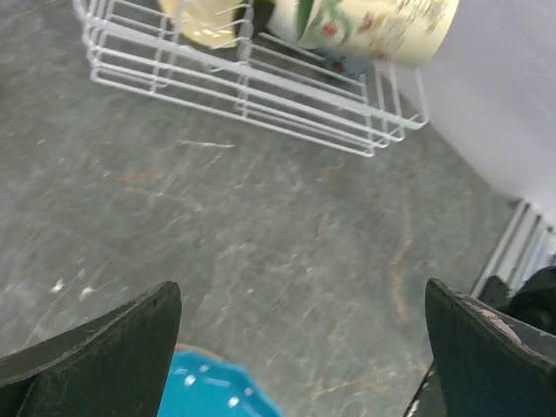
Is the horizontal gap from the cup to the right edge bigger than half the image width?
No.
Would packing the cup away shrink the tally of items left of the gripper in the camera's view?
No.
